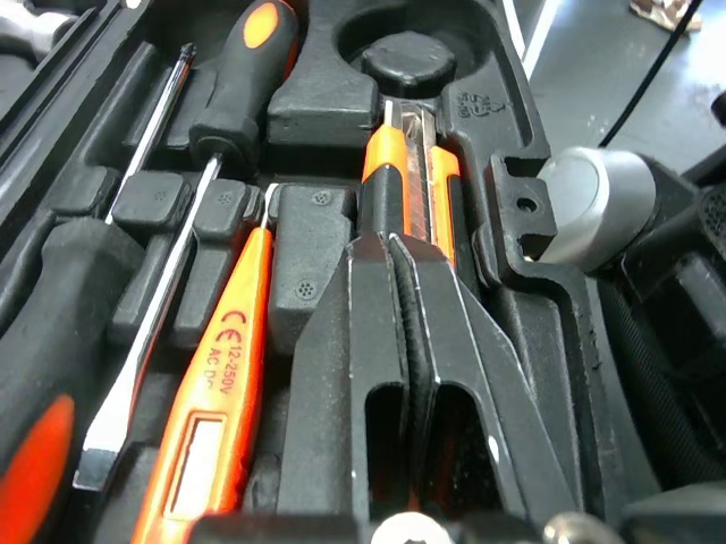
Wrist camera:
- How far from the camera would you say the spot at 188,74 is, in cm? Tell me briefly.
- Maybe 16.6 centimeters.
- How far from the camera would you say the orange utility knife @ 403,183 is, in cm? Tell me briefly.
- Maybe 11.7 centimeters.
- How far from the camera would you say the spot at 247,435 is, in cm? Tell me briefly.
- Maybe 8.3 centimeters.
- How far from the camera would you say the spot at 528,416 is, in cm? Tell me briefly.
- Maybe 5.8 centimeters.
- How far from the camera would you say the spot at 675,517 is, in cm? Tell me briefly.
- Maybe 6.4 centimeters.
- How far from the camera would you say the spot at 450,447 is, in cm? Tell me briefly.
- Maybe 6.1 centimeters.
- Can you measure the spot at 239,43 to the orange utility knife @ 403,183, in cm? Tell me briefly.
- My estimate is 8.6 centimeters.
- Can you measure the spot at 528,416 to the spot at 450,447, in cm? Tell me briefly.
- That's roughly 1.1 centimeters.
